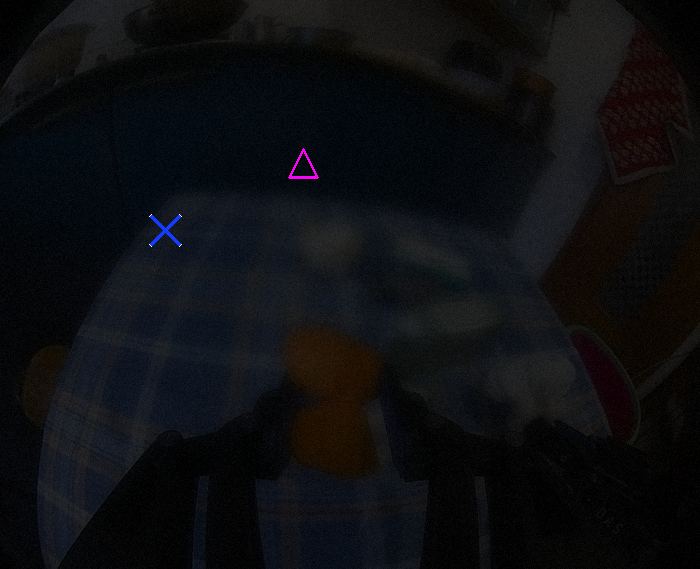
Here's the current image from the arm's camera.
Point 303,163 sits 51 cm from the camera.
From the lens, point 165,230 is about 27 cm away.
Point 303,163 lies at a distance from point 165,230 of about 34 cm.
